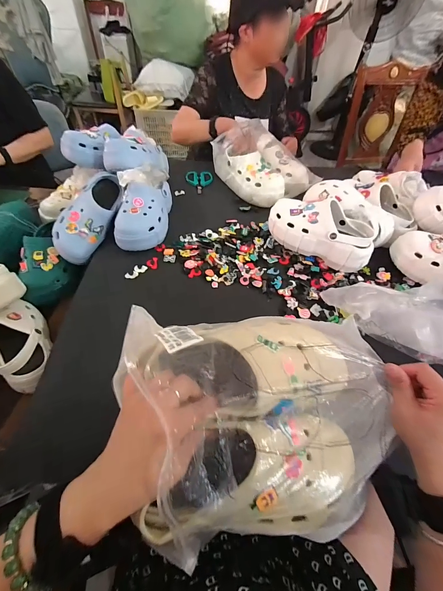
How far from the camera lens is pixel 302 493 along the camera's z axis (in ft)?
0.893

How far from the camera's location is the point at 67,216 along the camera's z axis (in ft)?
2.131

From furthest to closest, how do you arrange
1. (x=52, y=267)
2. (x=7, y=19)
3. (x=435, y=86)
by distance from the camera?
(x=7, y=19), (x=435, y=86), (x=52, y=267)

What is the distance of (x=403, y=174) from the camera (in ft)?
2.450

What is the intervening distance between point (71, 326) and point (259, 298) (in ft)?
1.261

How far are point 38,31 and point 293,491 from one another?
114.23 inches

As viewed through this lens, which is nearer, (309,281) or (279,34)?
(309,281)

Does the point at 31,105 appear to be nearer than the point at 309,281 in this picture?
No

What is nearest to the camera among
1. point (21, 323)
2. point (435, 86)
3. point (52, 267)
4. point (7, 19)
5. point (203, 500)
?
point (203, 500)

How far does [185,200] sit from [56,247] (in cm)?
37.9

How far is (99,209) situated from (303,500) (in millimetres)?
687

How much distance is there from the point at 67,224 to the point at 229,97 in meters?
0.796

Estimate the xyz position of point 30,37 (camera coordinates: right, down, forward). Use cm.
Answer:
(-133.9, -180.4, 189.4)

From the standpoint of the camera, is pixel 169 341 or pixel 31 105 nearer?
pixel 169 341

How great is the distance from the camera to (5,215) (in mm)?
729

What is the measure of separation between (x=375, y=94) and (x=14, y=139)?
176.6 centimetres

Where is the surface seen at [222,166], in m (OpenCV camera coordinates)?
(0.003, -0.419, 0.881)

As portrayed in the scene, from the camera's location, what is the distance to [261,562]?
1.320 ft

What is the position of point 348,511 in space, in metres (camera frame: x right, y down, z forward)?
(0.144, 0.244, 0.307)

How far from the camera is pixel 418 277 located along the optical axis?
62.0 centimetres

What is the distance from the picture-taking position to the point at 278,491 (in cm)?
26.2

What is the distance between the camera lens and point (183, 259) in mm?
659

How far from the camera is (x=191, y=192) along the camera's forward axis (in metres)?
0.855
